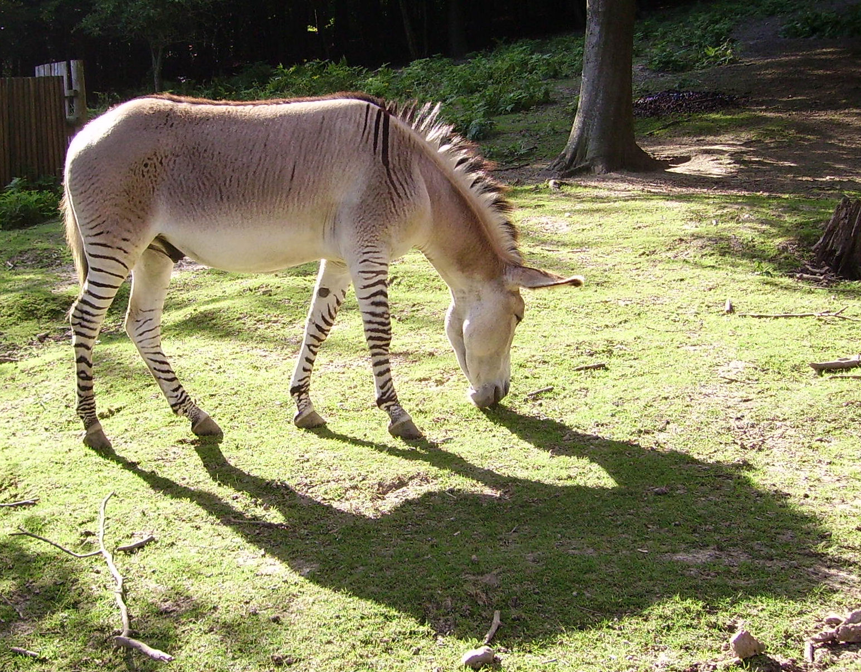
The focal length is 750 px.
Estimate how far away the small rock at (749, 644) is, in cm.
344.7
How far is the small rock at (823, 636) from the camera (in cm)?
352.3
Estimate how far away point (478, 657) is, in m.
3.490
